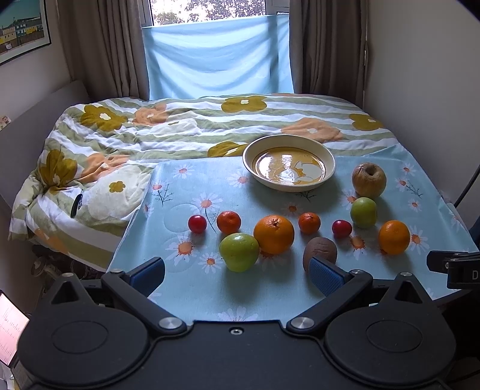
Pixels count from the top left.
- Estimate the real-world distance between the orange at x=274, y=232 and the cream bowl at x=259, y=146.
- 0.26 metres.
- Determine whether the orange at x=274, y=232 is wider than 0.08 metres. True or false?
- False.
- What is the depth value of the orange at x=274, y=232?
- 0.30 metres.
